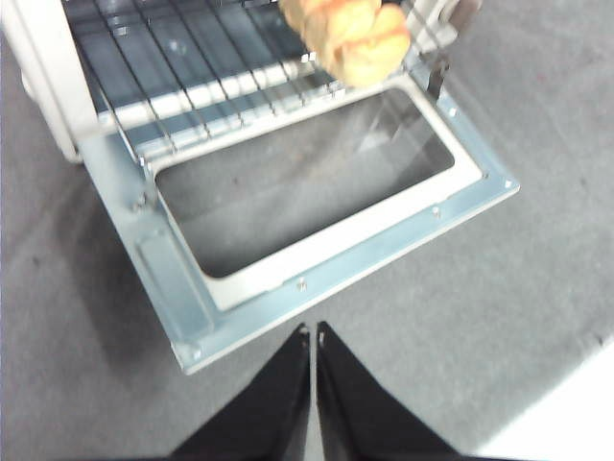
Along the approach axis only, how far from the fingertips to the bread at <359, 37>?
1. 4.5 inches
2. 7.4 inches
2
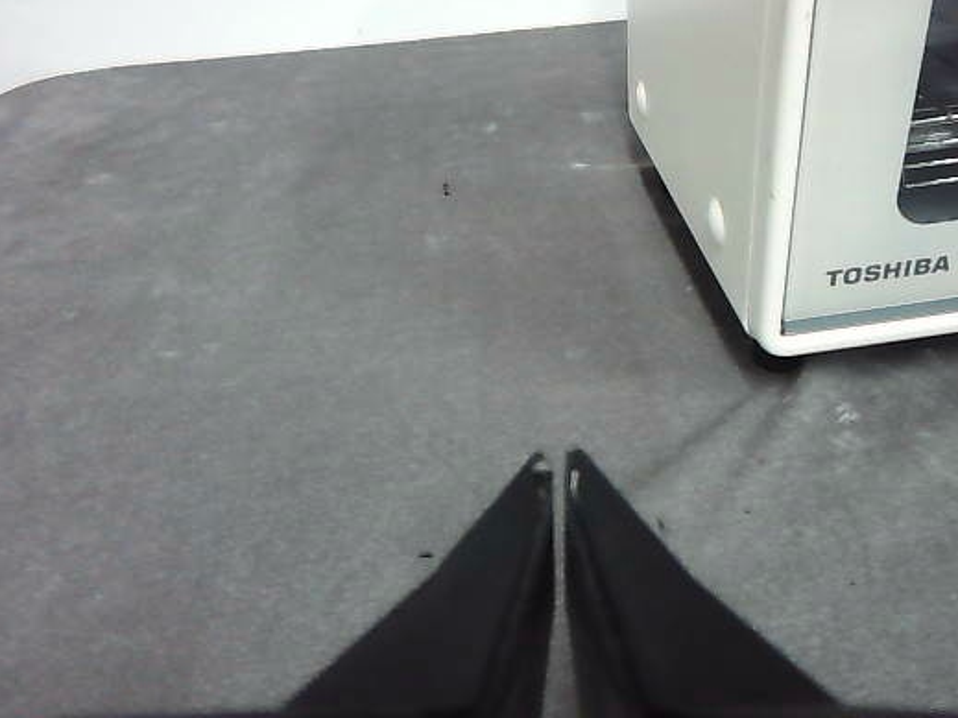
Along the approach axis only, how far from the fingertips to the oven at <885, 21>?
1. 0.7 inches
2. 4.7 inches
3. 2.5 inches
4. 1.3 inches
2
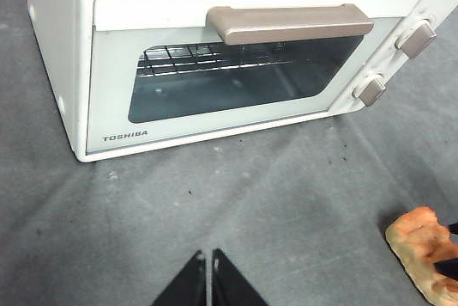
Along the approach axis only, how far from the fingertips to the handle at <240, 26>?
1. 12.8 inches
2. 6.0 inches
2
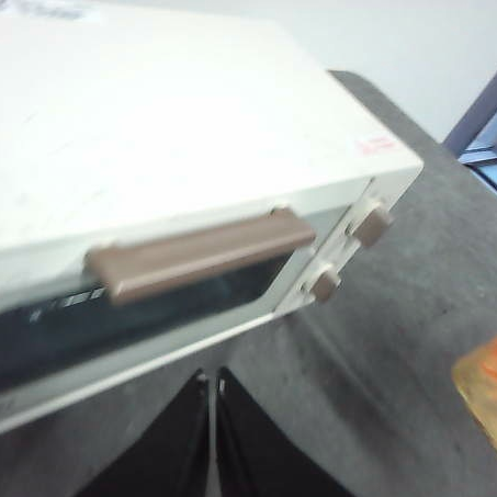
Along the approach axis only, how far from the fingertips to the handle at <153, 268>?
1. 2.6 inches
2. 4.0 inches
2
